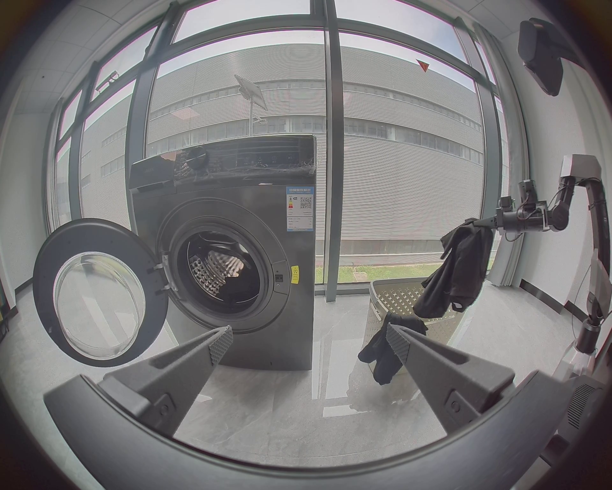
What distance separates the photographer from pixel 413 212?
3.402 ft

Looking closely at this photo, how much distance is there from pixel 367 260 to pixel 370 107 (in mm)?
1028

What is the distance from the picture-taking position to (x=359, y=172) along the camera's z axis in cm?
95.1

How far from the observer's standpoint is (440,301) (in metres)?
0.270

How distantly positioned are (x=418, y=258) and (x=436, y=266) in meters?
0.244

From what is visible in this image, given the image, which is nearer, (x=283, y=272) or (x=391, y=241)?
(x=283, y=272)

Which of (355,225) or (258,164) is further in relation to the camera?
(355,225)

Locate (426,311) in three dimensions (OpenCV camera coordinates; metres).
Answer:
(0.256, 0.142, 0.286)

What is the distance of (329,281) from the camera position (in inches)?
41.09

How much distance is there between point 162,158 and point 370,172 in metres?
1.039

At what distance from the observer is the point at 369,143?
2.930 ft

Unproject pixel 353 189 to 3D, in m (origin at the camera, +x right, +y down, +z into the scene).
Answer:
(0.298, -0.345, 0.985)

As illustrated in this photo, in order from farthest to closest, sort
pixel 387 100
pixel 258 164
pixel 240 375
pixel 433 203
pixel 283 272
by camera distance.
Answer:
pixel 433 203 > pixel 387 100 > pixel 240 375 > pixel 283 272 > pixel 258 164

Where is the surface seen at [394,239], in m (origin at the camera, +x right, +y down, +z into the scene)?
(0.637, -0.036, 1.097)

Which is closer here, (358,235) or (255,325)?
(255,325)

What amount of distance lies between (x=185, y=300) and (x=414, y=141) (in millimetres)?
1521

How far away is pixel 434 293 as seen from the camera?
0.275 m

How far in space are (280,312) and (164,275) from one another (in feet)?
1.329

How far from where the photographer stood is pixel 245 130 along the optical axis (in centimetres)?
87.8

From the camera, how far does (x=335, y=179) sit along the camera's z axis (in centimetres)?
85.9

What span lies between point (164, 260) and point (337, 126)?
0.995m

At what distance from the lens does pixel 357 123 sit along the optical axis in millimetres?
852

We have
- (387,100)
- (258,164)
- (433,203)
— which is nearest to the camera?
(258,164)
